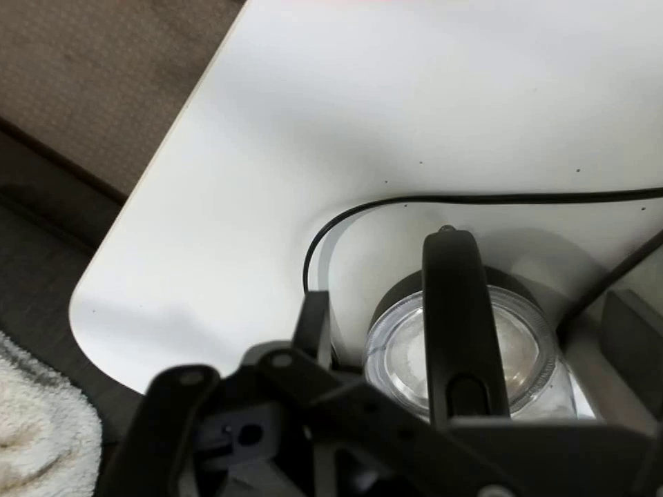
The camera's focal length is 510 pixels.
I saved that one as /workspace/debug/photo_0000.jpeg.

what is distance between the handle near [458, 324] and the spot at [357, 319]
196 mm
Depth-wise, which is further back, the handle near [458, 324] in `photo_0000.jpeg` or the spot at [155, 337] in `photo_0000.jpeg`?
the spot at [155, 337] in `photo_0000.jpeg`
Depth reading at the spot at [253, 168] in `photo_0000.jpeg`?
374 mm
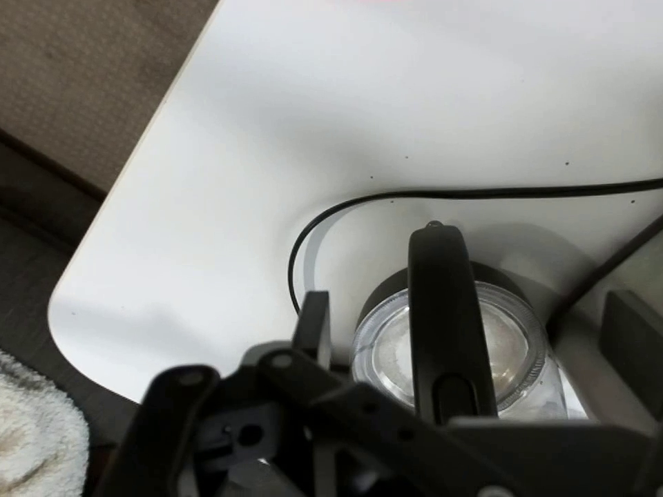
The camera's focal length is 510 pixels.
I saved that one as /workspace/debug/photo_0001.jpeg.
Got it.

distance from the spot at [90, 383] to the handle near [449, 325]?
899 mm
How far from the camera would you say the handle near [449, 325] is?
241 mm
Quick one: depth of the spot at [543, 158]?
340 mm
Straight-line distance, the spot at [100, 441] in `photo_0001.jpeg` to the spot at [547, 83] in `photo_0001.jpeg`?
1084 mm
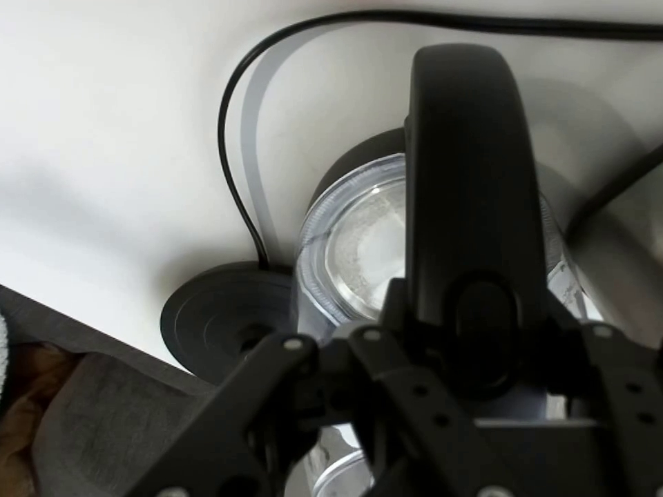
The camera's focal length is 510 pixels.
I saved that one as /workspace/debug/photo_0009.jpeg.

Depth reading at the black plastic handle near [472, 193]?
137 mm
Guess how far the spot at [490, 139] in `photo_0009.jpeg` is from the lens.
145 mm
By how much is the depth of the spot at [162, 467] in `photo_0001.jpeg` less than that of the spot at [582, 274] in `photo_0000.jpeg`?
305 mm
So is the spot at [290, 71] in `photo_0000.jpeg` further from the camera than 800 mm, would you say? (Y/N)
N
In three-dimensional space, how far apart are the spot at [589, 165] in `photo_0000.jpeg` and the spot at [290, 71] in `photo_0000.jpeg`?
215 mm
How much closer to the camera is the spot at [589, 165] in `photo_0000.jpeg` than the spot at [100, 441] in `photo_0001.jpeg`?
722 mm
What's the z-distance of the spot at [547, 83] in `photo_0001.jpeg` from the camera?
314 mm
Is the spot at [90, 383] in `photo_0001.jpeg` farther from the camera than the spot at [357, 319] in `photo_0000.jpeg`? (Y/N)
Y
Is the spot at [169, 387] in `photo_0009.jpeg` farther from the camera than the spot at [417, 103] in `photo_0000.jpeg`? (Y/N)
Y
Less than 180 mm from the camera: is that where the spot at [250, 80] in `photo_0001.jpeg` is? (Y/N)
N
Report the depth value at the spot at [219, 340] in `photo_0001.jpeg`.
455 mm
